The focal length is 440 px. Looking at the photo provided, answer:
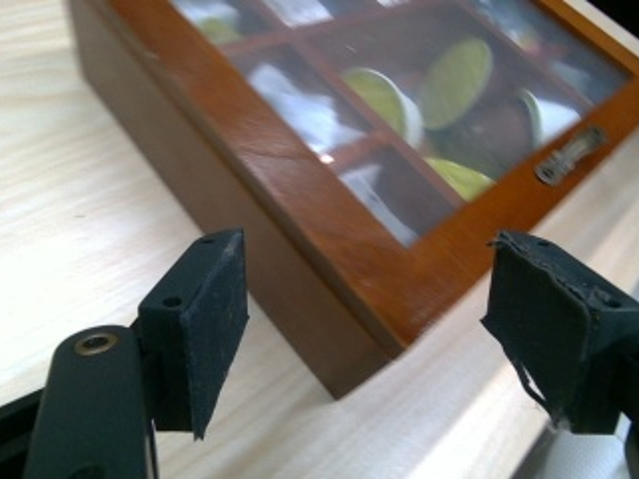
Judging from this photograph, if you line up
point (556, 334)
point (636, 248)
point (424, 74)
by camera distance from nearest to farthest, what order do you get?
point (556, 334), point (424, 74), point (636, 248)

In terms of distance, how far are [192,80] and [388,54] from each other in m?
0.101

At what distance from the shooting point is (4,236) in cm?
16.1

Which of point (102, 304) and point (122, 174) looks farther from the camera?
point (122, 174)

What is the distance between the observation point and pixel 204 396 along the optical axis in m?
0.069

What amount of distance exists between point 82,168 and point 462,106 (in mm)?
168

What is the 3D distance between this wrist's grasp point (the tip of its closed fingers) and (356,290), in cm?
1.0

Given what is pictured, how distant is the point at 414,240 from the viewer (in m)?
0.140

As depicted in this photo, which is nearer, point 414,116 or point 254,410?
point 254,410

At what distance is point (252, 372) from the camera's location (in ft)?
0.521

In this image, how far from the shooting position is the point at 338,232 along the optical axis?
128 mm

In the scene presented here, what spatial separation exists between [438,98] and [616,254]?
15.2 centimetres

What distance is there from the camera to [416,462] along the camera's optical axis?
0.158m

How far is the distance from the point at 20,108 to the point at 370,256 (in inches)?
6.73

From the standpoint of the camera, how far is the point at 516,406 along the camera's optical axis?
0.180 m

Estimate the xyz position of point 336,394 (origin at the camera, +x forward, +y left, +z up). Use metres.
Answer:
(0.158, -0.006, -0.057)

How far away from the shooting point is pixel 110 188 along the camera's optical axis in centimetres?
18.3

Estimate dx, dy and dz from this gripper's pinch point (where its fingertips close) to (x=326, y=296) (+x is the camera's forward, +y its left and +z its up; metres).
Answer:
(0.018, 0.011, -0.010)

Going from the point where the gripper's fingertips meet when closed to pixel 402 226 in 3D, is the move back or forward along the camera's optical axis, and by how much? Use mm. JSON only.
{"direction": "forward", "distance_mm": 32}

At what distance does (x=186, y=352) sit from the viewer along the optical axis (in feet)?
0.211

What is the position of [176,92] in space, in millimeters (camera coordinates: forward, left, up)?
(145, 47, 49)

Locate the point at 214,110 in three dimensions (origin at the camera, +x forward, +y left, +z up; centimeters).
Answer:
(14.1, 3.4, 4.2)

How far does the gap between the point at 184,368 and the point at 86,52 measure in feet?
0.591

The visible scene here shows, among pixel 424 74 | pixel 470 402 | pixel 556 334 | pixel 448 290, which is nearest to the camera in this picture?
pixel 556 334

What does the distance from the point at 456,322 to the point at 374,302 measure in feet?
0.300

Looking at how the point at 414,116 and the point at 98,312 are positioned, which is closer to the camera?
the point at 98,312

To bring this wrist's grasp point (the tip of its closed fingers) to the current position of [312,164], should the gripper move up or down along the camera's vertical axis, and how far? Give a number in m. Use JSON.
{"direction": "up", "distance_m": 0.032}
